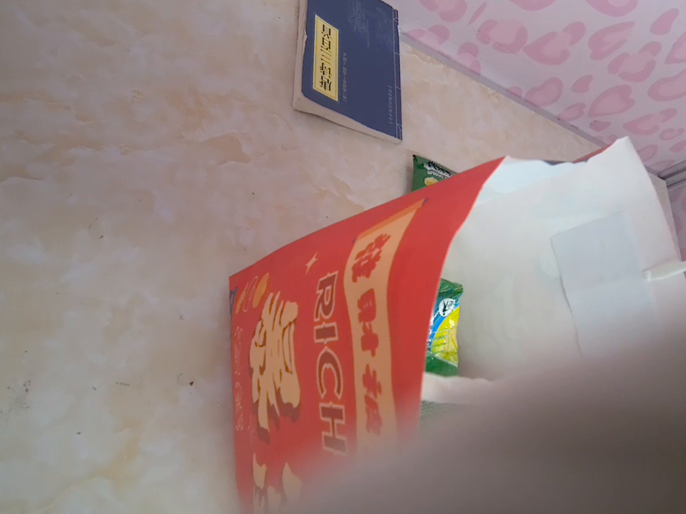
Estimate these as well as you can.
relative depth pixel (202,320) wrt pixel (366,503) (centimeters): 20.3
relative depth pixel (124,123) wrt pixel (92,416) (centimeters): 6.2
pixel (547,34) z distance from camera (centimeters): 51.8
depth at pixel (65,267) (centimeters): 31.1
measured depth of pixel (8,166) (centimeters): 31.6
